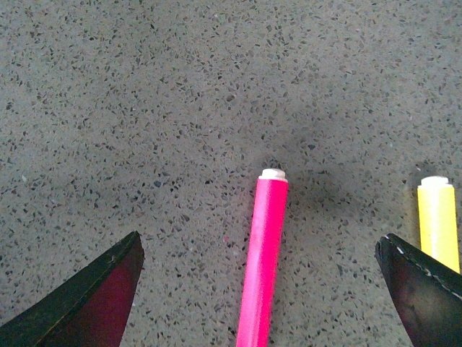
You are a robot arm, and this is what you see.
(1) Euclidean distance, fingertips → the pink pen at column 271, row 184?
Solution: Approx. 4.7 centimetres.
(2) I need to center on the yellow marker at column 435, row 193. Shift left or right?
Solution: Right.
(3) find the forward offset of the yellow marker at column 435, row 193 from the fingertips along the gripper's pointing direction
Solution: Approx. 4.1 centimetres.
